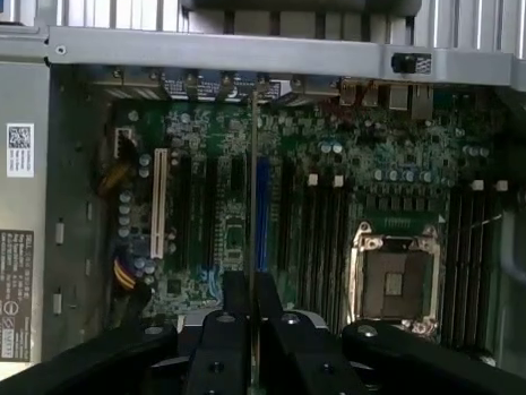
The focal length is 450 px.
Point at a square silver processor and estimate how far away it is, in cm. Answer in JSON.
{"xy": [394, 268], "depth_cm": 36.9}
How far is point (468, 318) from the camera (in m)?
0.373
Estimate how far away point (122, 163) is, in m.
0.294
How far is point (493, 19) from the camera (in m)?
0.393
